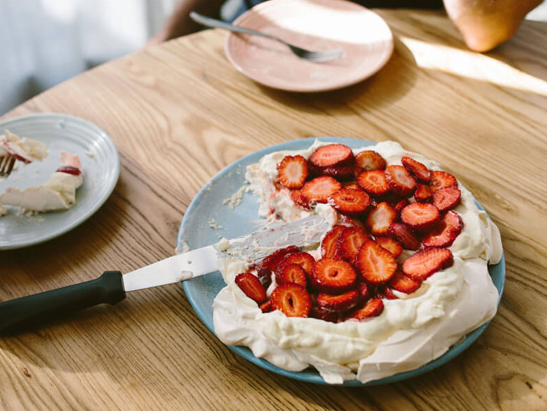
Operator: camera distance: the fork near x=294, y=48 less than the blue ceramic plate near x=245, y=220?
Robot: no
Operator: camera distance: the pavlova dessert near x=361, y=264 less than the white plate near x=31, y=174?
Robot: yes
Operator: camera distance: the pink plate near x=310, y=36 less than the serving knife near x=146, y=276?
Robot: no
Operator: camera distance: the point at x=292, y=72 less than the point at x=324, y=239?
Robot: no
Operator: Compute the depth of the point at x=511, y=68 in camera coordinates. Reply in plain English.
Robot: The point at x=511, y=68 sits 92.4 cm from the camera.
